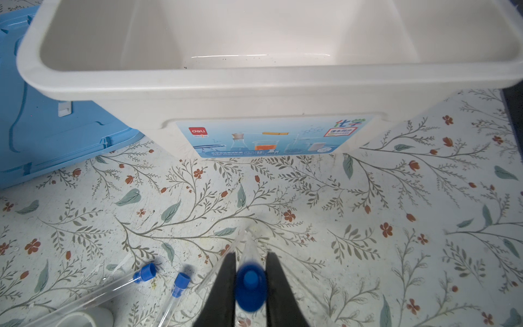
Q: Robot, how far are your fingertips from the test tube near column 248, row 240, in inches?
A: 5.8 in
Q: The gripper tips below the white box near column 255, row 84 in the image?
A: Yes
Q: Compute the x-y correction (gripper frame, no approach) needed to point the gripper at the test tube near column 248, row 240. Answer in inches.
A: Left: 0.1 in and down: 4.1 in
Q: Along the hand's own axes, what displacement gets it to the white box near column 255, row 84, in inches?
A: Right: 0.1 in, up: 3.0 in and forward: 1.9 in
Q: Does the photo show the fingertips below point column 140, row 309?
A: No
